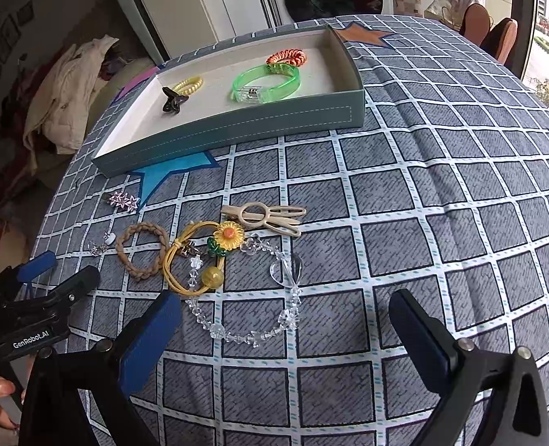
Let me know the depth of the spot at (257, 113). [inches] About 7.0 inches.
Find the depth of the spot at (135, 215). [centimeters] About 20.1 centimeters.
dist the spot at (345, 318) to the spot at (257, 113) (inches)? About 6.1 inches.
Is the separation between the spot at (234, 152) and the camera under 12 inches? Yep.
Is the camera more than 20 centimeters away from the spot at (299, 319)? Nope.
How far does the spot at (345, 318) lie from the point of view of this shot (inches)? About 4.7 inches.
